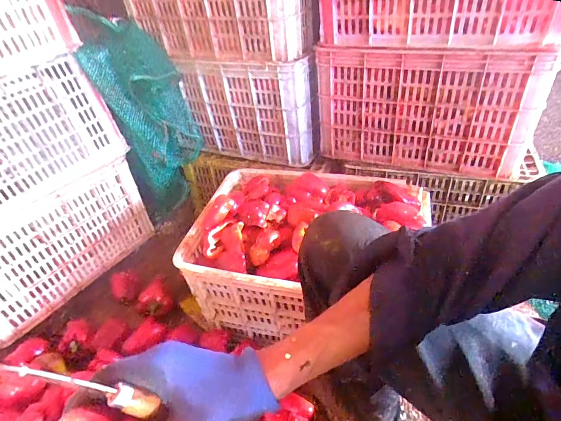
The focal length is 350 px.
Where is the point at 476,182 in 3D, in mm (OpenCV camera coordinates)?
(494, -70, 853)

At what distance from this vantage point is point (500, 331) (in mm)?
378

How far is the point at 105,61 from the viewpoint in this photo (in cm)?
90.6

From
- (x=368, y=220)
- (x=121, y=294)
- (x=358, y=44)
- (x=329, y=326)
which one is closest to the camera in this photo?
(x=329, y=326)

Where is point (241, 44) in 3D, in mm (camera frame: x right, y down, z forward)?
(-96, -414, 872)

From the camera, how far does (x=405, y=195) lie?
81.2 centimetres

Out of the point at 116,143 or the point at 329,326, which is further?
the point at 116,143

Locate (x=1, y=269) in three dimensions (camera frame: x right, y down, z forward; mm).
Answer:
(-662, 139, 851)

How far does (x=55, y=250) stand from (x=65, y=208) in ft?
0.376

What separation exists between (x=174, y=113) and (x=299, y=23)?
45.2 cm

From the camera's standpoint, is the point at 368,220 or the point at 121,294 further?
the point at 121,294

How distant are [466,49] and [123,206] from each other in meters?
0.995

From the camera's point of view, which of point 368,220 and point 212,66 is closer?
point 368,220

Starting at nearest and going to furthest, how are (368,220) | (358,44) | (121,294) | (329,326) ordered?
(329,326) < (368,220) < (358,44) < (121,294)

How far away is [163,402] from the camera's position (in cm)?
27.1

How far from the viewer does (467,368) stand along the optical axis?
1.200 feet

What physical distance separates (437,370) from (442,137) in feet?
1.944

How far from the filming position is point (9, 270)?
2.835 ft

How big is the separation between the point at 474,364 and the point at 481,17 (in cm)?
61.9

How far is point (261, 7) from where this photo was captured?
0.783 m

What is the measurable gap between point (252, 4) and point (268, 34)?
69mm

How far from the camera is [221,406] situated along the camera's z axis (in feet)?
0.886

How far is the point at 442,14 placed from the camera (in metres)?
0.655
